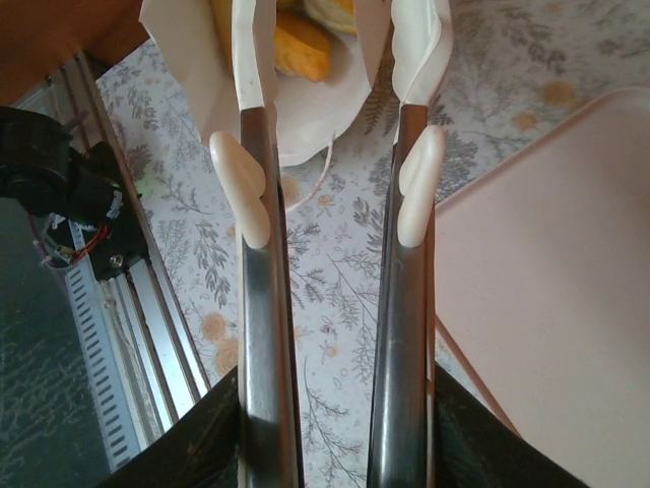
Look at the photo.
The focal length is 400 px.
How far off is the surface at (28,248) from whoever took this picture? 52.9cm
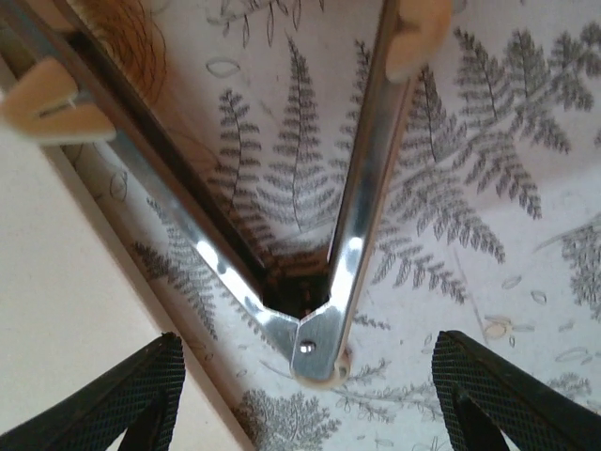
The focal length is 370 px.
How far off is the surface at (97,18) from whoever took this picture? 9.7cm
